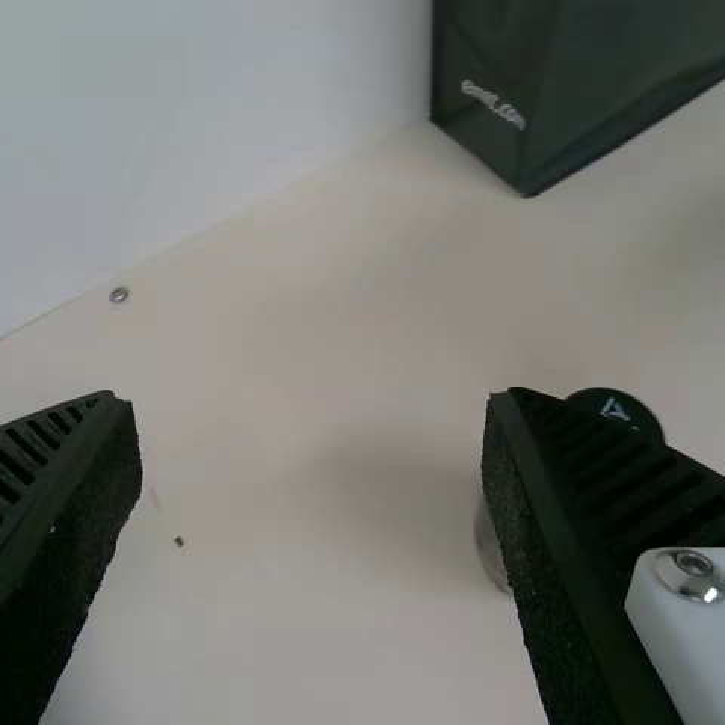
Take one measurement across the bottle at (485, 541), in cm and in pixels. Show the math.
Actual size ≈ 4.8 cm
Edges: (476, 507), (499, 589)
Size in the image = √((499 - 476)² + (589 - 507)²) = 85 px
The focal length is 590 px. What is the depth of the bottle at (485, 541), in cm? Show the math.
Distance from the camera = focal length · actual size / size in the image = 590 · 4.8 / 85 = 33.3 cm
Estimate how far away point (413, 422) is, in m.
0.39
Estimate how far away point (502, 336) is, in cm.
41.8
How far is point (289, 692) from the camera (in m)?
0.32
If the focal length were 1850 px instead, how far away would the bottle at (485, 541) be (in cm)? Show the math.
Distance from the camera = focal length · actual size / size in the image = 1850 · 4.8 / 85 = 104.5 cm
